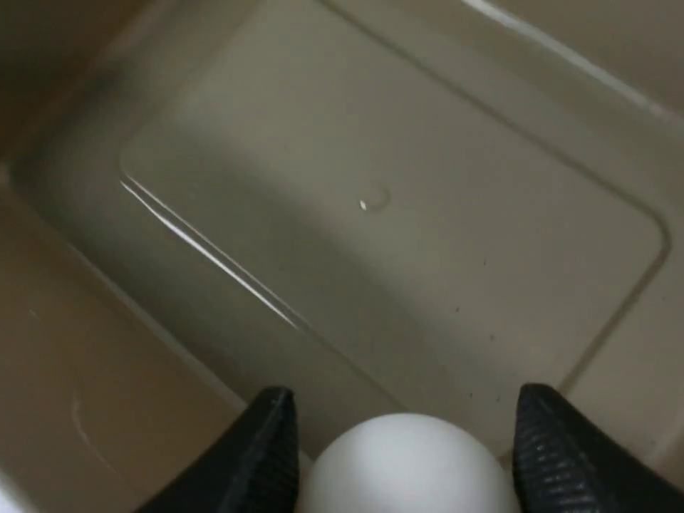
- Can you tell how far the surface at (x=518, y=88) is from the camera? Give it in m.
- 0.226 m
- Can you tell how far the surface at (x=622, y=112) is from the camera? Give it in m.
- 0.219 m
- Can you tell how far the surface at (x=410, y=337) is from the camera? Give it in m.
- 0.207 m
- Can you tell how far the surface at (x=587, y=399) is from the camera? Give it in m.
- 0.197 m
